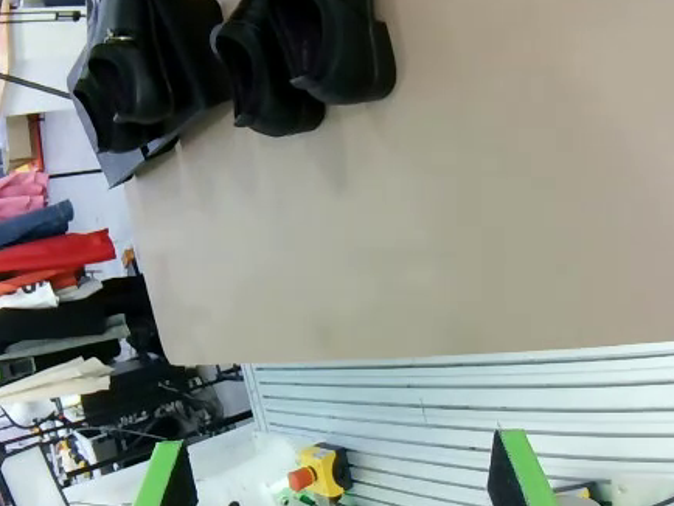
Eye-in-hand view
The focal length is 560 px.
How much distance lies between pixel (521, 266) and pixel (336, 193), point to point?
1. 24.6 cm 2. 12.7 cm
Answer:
1.
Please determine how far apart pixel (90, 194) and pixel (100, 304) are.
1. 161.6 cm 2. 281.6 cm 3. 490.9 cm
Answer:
2.
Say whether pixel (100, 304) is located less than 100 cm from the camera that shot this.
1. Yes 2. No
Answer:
2.
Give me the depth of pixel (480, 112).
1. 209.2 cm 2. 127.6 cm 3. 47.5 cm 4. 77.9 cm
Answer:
3.
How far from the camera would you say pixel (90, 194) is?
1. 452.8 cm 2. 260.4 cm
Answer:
1.
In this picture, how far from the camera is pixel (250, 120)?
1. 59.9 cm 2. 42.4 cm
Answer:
1.
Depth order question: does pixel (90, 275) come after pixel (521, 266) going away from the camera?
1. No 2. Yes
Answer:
2.
